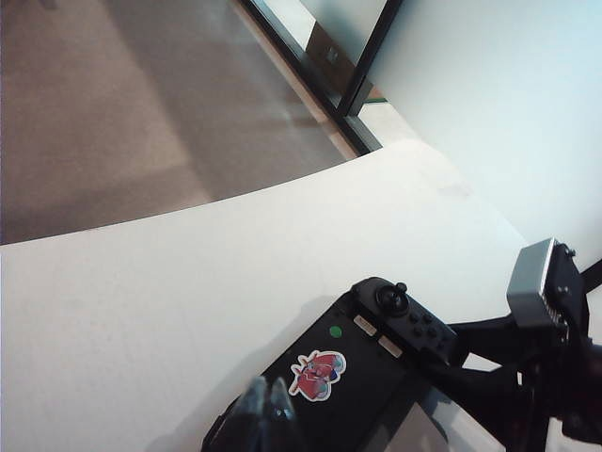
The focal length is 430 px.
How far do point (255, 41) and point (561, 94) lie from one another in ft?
4.539

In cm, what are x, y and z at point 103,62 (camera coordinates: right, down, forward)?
(-71.3, -57.2, 149.3)

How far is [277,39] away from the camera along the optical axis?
6.549ft

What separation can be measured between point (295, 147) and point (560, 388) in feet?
4.623

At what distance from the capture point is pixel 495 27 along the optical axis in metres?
1.079

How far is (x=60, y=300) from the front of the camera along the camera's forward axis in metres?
0.306

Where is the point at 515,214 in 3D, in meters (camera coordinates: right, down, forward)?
(0.550, -0.034, 1.140)

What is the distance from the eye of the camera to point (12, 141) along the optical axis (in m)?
1.168

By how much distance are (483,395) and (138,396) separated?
0.797 ft

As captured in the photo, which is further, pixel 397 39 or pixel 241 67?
pixel 241 67

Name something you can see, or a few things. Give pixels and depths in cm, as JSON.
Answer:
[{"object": "red sticker", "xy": [319, 370], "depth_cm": 31.7}]

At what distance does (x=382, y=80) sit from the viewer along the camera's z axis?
1.474 metres

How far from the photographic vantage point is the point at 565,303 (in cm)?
29.0

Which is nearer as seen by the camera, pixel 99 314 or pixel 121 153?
pixel 99 314

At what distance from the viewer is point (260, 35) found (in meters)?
2.005

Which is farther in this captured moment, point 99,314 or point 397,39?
point 397,39

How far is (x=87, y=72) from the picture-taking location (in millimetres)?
1436

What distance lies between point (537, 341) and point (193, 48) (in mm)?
1768
